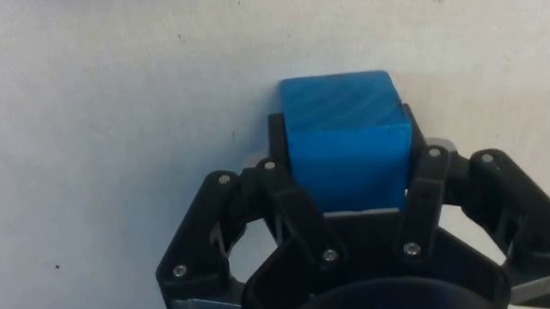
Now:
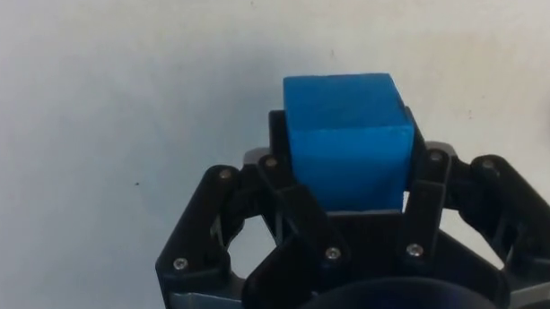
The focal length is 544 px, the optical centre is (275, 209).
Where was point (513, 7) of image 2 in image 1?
[535, 20]
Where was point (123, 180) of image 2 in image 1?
[37, 264]
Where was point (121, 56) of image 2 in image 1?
[7, 116]
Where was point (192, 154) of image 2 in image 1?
[123, 228]
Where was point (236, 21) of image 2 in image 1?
[159, 60]
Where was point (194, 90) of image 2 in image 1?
[114, 151]
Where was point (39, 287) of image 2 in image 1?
out of view
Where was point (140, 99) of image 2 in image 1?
[43, 167]
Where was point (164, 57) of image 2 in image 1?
[67, 113]
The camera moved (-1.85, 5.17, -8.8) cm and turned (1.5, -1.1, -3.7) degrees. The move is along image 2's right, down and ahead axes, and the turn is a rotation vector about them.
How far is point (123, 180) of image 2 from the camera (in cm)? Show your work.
Match in image 1: (37, 264)
Lens distortion: small
Without the rotation = (37, 264) rotated by (-1.5, 1.1, 3.7) degrees = (45, 263)
Parallax in y = 263 - 180 = 83 px
Pixels from centre = 263 - 209 = 54 px
Depth = (focal length * move down - pixels from centre * move ahead) / parallax = (544 * 5.17 - 54 * (-8.8)) / 83 = (2812.48 - (-475.2)) / 83 = 3287.68 / 83 = 39.6 cm
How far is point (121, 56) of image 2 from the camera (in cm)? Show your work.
Match in image 1: (7, 116)
Lens distortion: small
Without the rotation = (7, 116) rotated by (-1.5, 1.1, 3.7) degrees = (27, 115)
Parallax in x = 27 - 121 = -94 px
Pixels from centre = 27 - 275 = -248 px
Depth = (focal length * move right - pixels from centre * move ahead) / parallax = (544 * (-1.85) - (-248) * (-8.8)) / (-94) = (-1006.4 - 2182.4) / (-94) = -3188.8 / (-94) = 33.9 cm
